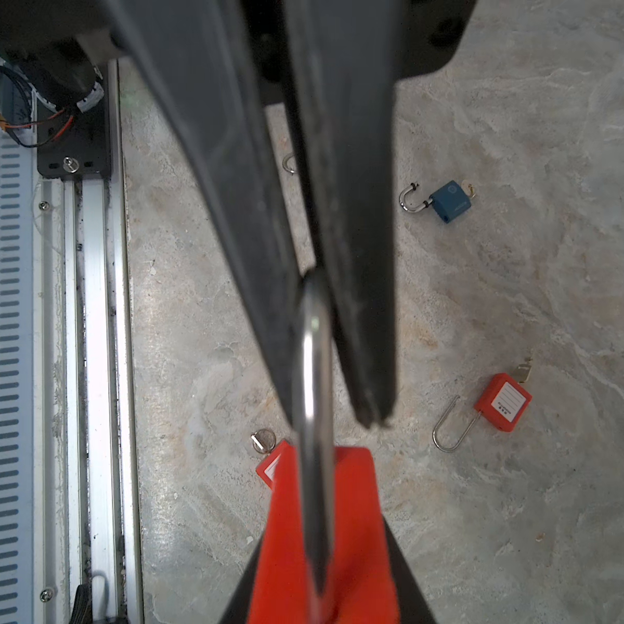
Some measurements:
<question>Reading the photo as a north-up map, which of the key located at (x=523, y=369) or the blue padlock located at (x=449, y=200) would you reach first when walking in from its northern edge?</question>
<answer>the blue padlock</answer>
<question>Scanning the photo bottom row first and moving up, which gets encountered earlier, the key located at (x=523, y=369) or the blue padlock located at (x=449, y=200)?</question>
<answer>the key</answer>
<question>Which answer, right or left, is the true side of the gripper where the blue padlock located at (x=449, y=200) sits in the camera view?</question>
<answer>right</answer>
